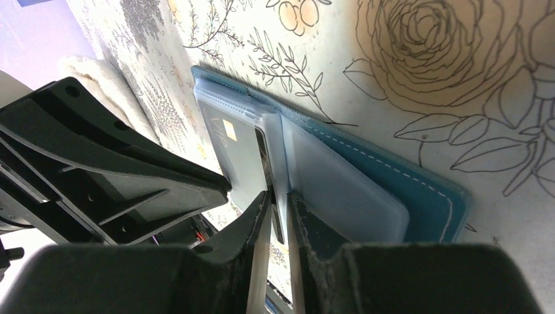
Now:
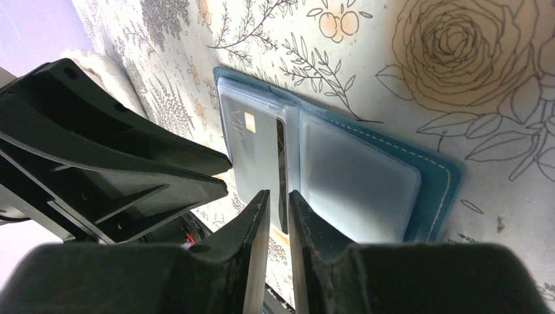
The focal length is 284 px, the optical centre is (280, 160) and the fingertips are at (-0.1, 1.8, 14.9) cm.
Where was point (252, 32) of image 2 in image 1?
[219, 28]
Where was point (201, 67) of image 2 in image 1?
[181, 68]
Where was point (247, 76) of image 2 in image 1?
[222, 75]
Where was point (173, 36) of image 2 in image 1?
[152, 37]
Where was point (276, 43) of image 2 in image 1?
[242, 40]
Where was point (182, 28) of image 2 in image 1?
[158, 28]
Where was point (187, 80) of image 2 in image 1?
[172, 82]
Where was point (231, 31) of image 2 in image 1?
[200, 29]
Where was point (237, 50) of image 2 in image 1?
[208, 49]
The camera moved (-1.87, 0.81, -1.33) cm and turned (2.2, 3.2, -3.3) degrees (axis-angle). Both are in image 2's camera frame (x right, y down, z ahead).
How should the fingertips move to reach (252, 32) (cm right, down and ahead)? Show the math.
Match in image 1: (219, 28)
Lens distortion: small
Without the rotation = (219, 28) rotated by (-2.2, -3.2, 3.3) degrees = (211, 36)
Parallax in x = 211 - 252 = -41 px
Pixels from centre = 211 - 280 = -69 px
Depth = (focal length * move right - pixels from centre * move ahead) / parallax = (284 * (-1.87) - (-69) * (-1.33)) / (-41) = (-531.08 - 91.77) / (-41) = -622.85 / (-41) = 15.2 cm
Right of the camera = (x - centre x) * depth / focal length = (252 - 280) * 15.2 / 284 = -1.5 cm
Down from the camera = (y - centre y) * depth / focal length = (32 - 160) * 15.2 / 284 = -6.9 cm
From the fingertips = (right, down, depth) - fingertips = (-1.5, -6.9, 15.2) - (-0.1, 1.8, 14.9) = (-1.4, -8.7, 0.3) cm
Between the fingers? no
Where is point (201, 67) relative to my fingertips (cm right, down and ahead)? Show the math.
Match in image 1: (181, 68)
Lens distortion: small
Without the rotation = (181, 68) rotated by (-2.2, -3.2, 3.3) degrees = (169, 72)
Parallax in x = 169 - 201 = -32 px
Pixels from centre = 169 - 280 = -111 px
Depth = (focal length * move right - pixels from centre * move ahead) / parallax = (284 * (-1.87) - (-111) * (-1.33)) / (-32) = (-531.08 - 147.63) / (-32) = -678.71 / (-32) = 21.2 cm
Right of the camera = (x - centre x) * depth / focal length = (201 - 280) * 21.2 / 284 = -5.9 cm
Down from the camera = (y - centre y) * depth / focal length = (67 - 160) * 21.2 / 284 = -6.9 cm
From the fingertips = (right, down, depth) - fingertips = (-5.9, -6.9, 21.2) - (-0.1, 1.8, 14.9) = (-5.8, -8.7, 6.3) cm
Between the fingers? no
